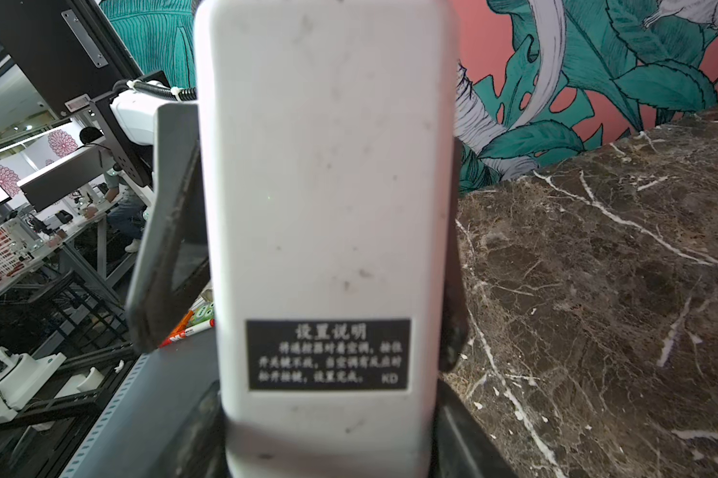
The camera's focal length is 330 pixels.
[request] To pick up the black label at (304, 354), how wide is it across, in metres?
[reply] 0.016 metres
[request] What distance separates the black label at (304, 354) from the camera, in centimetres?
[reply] 7.3 centimetres
